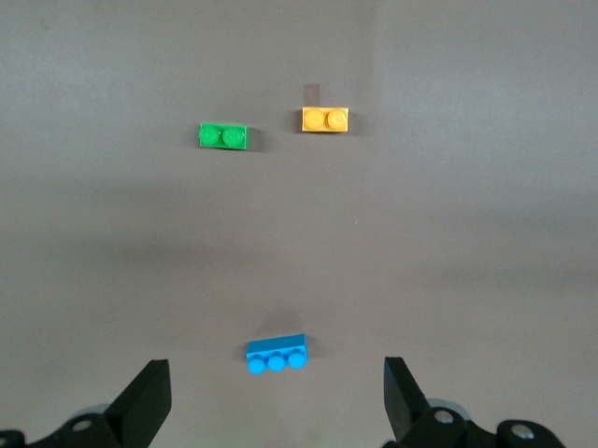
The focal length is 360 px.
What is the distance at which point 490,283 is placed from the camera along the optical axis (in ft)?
1.929

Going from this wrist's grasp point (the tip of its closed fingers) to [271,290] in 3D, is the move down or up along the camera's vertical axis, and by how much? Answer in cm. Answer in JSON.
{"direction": "down", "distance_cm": 3.9}

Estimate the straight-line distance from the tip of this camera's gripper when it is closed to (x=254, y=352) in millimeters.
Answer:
434

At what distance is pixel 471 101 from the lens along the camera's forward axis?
1.718 feet

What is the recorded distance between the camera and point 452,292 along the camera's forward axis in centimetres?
59.0

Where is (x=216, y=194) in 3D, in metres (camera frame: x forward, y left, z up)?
(0.548, 0.129, 0.051)

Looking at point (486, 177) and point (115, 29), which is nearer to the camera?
point (115, 29)

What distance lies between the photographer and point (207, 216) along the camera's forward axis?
1.820ft

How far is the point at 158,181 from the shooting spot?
1.776 ft

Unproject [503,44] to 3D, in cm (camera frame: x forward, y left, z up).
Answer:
(50.6, -28.4, 26.0)

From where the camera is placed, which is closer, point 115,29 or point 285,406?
point 115,29

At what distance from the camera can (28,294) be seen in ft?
1.895

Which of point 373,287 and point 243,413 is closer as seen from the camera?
point 373,287

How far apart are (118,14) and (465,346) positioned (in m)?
0.736

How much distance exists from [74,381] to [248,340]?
31.0cm

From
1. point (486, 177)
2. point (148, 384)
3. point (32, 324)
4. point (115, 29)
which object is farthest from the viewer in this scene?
point (32, 324)

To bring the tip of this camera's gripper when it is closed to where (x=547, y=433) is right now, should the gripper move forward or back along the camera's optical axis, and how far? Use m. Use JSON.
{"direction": "back", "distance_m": 0.070}

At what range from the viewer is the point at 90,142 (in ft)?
1.729

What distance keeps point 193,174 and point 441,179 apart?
0.374m

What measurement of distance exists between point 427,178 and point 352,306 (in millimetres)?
234

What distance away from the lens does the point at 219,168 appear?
0.539m

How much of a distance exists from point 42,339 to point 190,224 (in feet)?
1.063

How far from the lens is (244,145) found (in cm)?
49.7

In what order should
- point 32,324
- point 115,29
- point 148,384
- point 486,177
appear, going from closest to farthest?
point 148,384
point 115,29
point 486,177
point 32,324

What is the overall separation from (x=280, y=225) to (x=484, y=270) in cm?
33.7

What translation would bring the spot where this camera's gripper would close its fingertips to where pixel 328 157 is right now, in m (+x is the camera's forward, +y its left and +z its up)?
(0.374, -0.050, 0.167)

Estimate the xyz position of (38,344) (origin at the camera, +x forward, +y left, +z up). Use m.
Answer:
(0.598, 0.439, -0.195)
